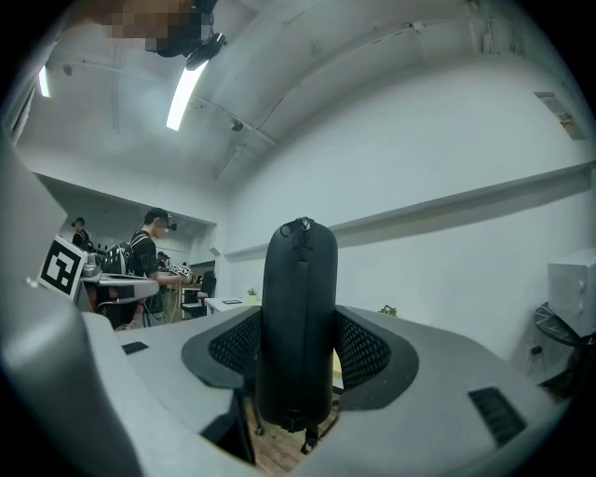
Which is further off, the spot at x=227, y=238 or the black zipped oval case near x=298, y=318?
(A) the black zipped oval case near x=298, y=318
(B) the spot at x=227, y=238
B
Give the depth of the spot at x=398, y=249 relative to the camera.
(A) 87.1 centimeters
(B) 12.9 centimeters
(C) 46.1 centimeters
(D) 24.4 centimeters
A
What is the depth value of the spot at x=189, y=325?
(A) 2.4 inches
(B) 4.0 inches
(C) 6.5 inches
A
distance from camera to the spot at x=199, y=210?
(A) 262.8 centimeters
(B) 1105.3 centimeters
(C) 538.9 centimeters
A
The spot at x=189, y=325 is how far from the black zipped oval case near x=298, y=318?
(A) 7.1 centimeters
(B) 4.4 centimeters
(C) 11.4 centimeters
A
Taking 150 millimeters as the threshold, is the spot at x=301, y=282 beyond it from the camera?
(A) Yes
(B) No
B
